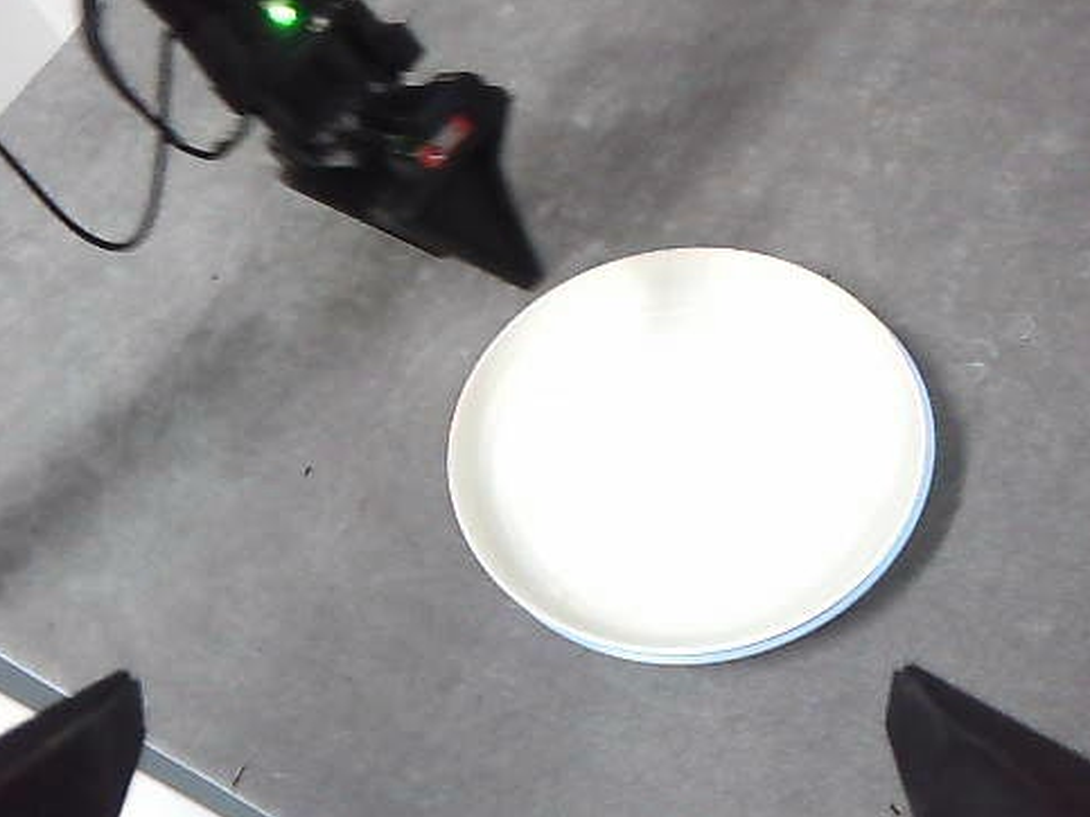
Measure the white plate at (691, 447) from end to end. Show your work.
Physical size: about 21.3 cm
Opposite edges: (447, 457), (935, 457)
Size in pixels = 935 - 447 = 488 px
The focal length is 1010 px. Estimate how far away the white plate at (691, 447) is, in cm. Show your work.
Depth = focal length * physical size / size in pixels = 1010 * 21.3 / 488 = 44.1 cm
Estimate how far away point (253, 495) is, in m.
0.537
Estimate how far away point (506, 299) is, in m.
0.554
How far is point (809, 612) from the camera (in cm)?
39.2
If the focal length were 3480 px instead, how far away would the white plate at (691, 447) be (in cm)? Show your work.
Depth = focal length * physical size / size in pixels = 3480 * 21.3 / 488 = 151.9 cm
